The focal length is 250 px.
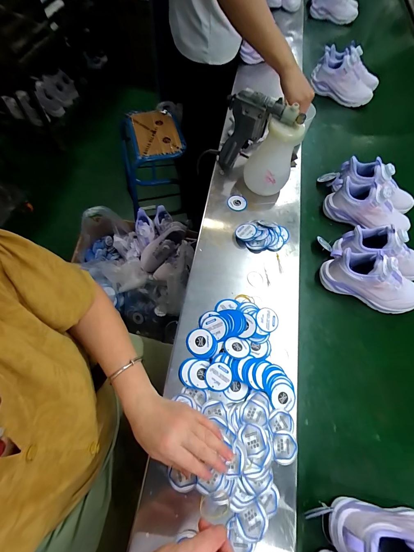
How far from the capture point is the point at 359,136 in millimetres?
884

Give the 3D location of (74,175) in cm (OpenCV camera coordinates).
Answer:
(-78.5, -59.3, 146.2)

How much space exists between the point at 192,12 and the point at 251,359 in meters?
0.837

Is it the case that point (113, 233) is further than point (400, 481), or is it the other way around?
point (113, 233)

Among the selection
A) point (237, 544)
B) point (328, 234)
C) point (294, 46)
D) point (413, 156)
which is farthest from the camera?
point (294, 46)

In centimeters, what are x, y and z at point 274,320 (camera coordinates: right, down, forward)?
(13.2, 8.7, 48.3)

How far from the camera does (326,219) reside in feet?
2.154

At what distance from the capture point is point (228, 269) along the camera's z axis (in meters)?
0.531

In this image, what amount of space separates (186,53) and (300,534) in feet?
3.753

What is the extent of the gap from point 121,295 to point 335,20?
54.84 inches

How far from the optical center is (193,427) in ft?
1.108

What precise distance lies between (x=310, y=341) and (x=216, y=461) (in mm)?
287

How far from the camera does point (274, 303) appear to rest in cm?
52.2

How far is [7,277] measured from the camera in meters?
0.232

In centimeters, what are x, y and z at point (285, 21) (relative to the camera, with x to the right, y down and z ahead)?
(31.7, -102.2, 99.1)

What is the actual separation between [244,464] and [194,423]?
0.118 m

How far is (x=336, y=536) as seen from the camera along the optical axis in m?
0.365

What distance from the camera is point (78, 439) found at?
0.319m

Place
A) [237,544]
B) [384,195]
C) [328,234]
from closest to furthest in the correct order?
[237,544] < [384,195] < [328,234]

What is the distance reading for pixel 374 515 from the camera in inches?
14.26

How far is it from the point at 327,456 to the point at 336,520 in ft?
0.263

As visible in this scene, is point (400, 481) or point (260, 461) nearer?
point (260, 461)

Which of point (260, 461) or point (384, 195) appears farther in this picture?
point (384, 195)
